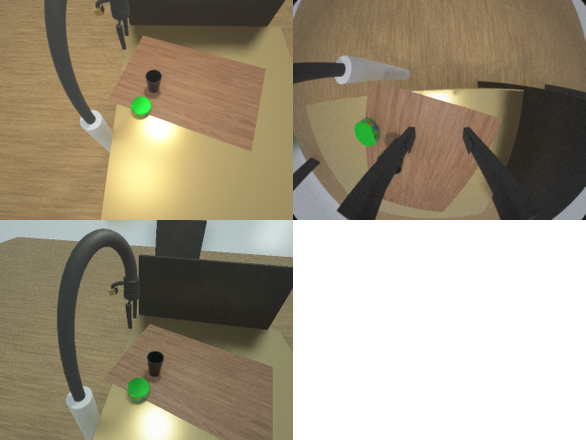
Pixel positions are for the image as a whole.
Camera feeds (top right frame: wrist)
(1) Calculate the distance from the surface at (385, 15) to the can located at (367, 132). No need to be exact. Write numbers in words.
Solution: One hundred twenty-four centimetres.
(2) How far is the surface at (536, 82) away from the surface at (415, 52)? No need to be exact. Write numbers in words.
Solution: One hundred forty-seven centimetres.
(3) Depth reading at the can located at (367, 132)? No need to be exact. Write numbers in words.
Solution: Twenty-seven centimetres.
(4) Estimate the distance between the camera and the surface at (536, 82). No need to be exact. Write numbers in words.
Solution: One hundred centimetres.
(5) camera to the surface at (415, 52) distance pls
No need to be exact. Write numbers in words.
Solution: Ninety-two centimetres.
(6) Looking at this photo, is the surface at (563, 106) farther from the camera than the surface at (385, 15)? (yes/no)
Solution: No.
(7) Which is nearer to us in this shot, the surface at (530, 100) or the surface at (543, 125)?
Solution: The surface at (543, 125).
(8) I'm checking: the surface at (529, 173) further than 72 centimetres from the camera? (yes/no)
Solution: No.
